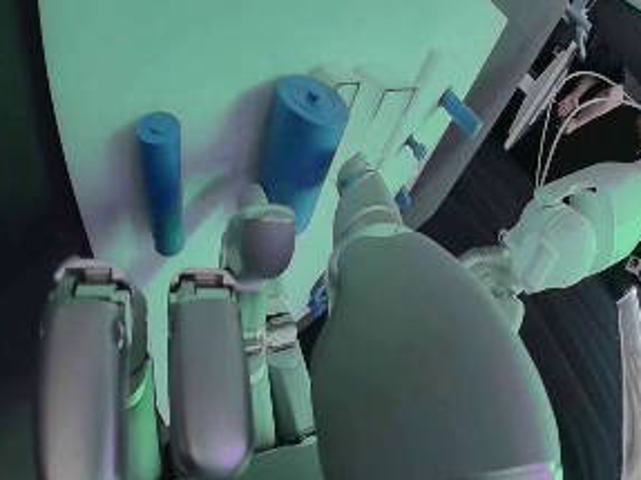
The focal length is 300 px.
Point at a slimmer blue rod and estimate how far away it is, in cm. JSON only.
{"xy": [159, 175], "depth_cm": 9.0}
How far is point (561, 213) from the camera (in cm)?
30.6
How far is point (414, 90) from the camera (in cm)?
17.4
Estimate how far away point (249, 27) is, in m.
0.094
